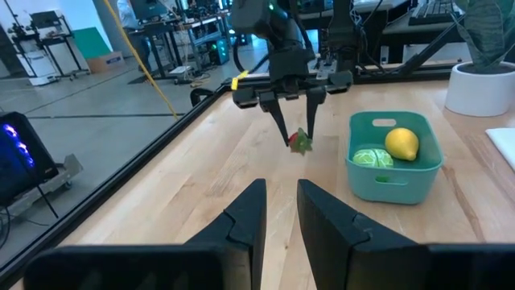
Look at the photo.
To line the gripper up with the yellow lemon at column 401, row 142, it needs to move 18.9 centimeters right.
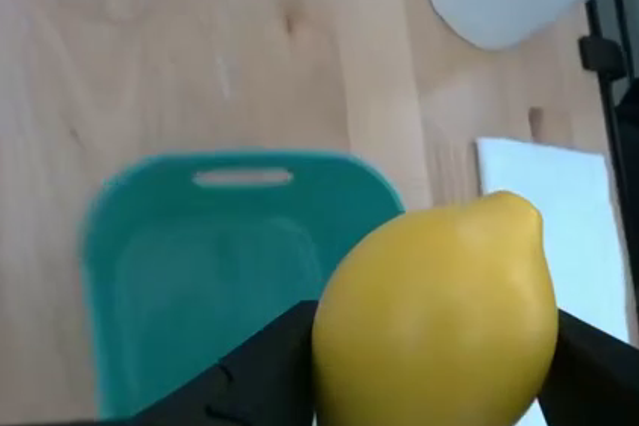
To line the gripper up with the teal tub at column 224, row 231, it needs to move 7.9 centimeters left.
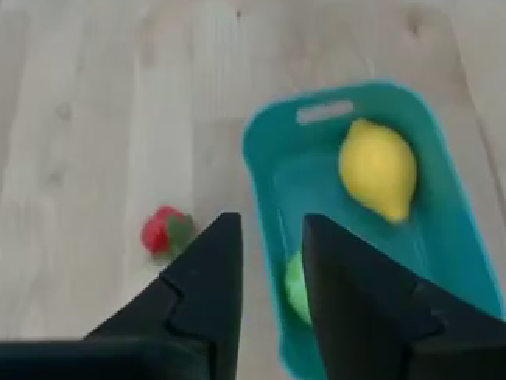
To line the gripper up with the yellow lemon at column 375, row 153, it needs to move 7.0 centimeters right.
